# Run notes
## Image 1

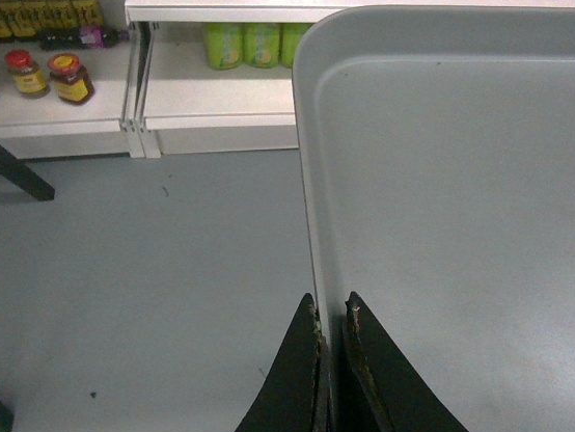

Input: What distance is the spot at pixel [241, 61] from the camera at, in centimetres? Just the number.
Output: 120.3
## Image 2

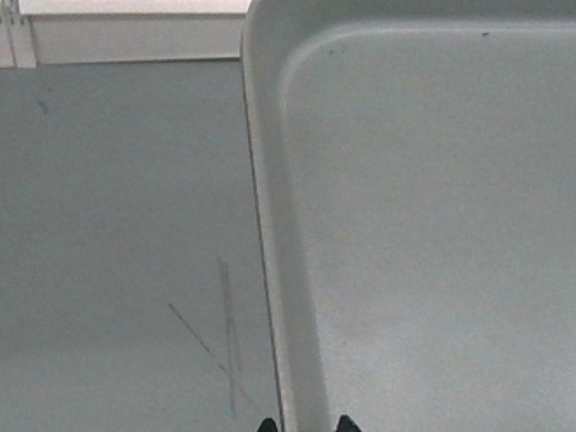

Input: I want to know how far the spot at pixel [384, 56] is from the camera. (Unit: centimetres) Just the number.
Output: 15.7
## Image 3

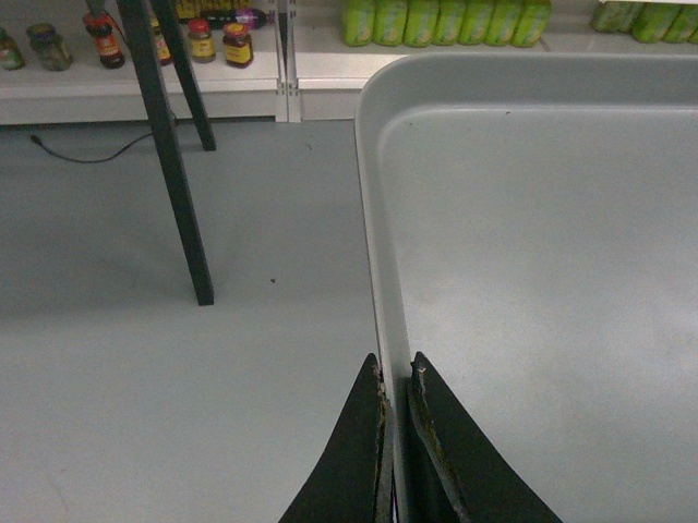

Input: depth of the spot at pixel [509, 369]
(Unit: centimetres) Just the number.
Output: 10.6
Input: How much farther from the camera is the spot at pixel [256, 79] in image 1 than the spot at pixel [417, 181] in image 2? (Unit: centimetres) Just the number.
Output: 104.8
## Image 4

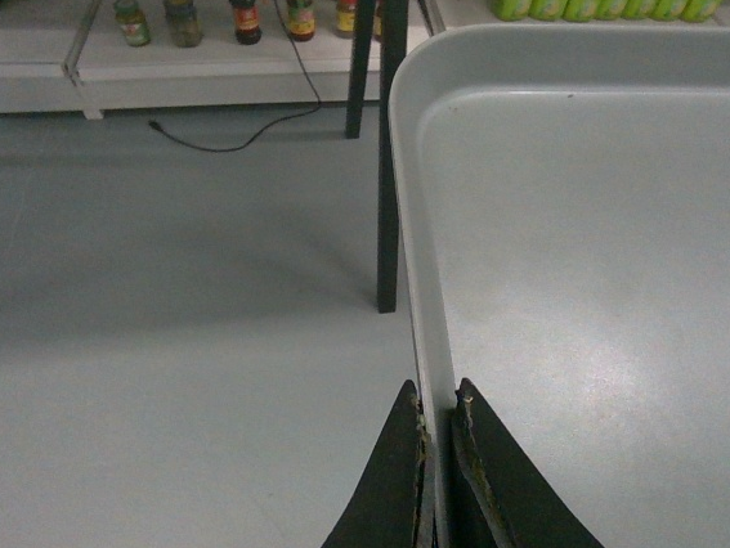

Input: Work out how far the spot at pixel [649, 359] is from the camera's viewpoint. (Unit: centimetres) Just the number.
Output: 10.8
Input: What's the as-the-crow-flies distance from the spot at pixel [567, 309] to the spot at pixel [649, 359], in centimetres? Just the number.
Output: 2.0
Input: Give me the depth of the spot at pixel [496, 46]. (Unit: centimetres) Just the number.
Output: 14.6
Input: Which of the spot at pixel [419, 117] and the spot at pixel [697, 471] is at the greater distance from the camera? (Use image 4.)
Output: spot at pixel [419, 117]
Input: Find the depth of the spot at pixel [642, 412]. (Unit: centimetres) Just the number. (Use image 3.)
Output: 10.2
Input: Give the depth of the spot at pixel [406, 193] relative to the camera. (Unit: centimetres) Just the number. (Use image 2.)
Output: 13.4
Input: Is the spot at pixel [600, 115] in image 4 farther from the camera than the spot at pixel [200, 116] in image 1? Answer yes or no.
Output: No
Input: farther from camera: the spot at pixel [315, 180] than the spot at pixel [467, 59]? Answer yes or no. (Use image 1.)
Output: No
